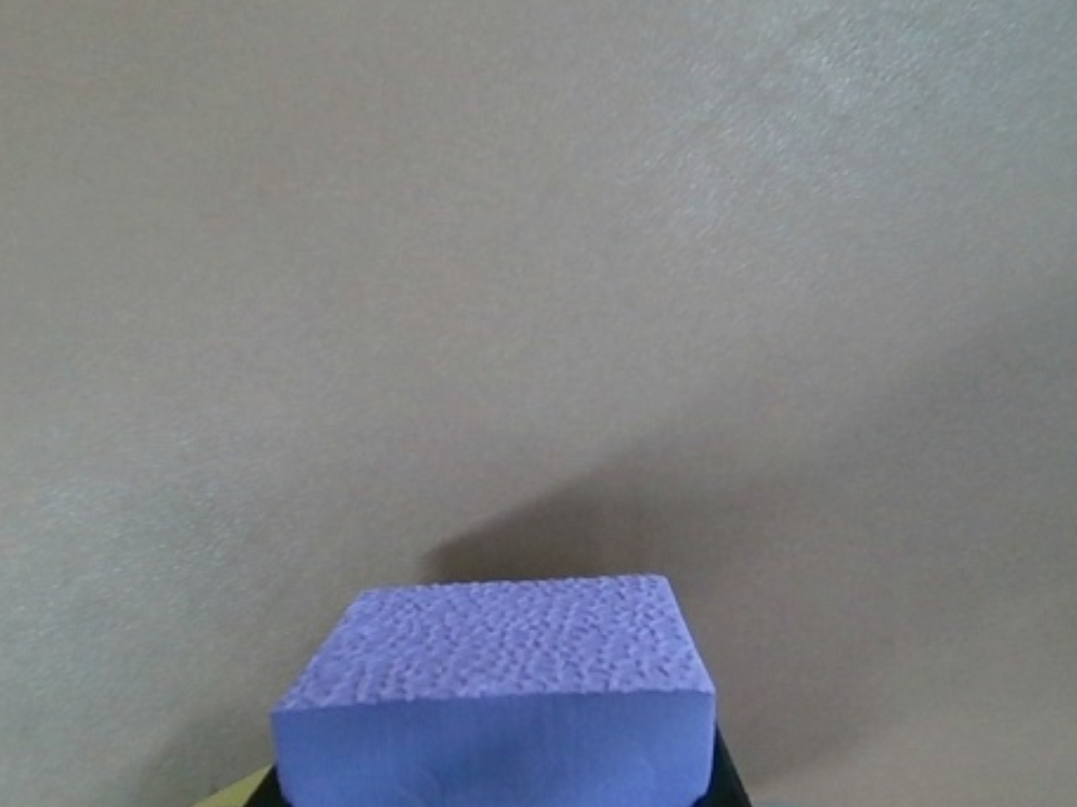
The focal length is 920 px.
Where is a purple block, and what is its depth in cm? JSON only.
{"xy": [494, 746], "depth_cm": 12.2}
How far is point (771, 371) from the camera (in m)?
0.188
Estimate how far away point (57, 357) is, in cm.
19.3
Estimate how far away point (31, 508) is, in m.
0.197
